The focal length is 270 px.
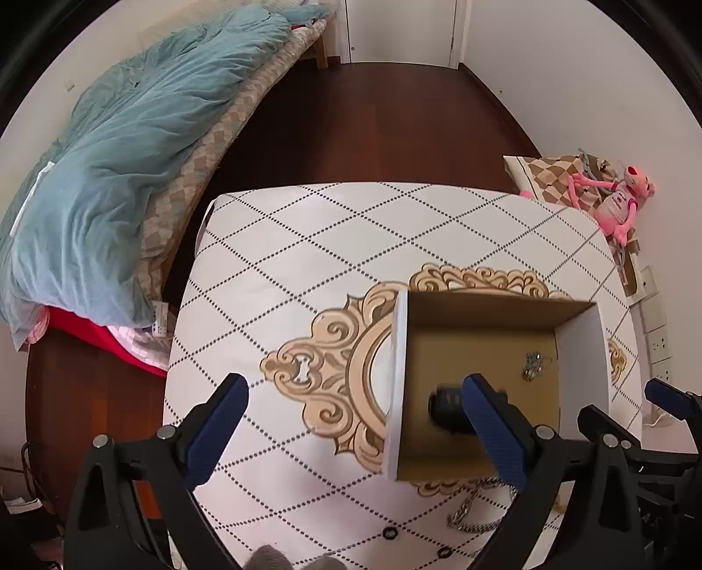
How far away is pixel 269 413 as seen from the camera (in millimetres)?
211

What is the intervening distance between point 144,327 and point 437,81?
2.070 meters

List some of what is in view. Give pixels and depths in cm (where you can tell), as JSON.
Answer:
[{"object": "blue duvet", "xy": [109, 166]}, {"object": "black watch", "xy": [445, 405]}, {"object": "small silver chain", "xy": [532, 366]}, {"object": "table", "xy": [306, 245], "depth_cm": 27.7}, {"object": "open cardboard box", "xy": [397, 350], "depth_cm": 15.8}]

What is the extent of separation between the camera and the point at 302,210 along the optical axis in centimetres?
29.7

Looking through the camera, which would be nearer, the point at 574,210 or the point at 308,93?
the point at 574,210

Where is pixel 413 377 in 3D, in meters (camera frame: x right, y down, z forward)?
(0.051, 0.067, 0.217)

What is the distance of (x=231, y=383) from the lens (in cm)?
9.7

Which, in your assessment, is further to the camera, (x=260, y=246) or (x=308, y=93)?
(x=308, y=93)

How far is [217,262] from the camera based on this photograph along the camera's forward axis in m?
0.275

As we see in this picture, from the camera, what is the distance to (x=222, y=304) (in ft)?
0.834

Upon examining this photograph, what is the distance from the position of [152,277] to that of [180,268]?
106mm

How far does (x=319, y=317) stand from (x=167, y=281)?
0.357 m

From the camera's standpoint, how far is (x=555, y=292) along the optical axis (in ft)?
0.788

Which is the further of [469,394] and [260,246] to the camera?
[260,246]

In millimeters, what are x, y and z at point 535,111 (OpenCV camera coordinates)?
(853, -875, 806)

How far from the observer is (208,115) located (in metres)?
0.373

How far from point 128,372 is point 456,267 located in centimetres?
104.5

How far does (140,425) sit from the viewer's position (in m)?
0.614
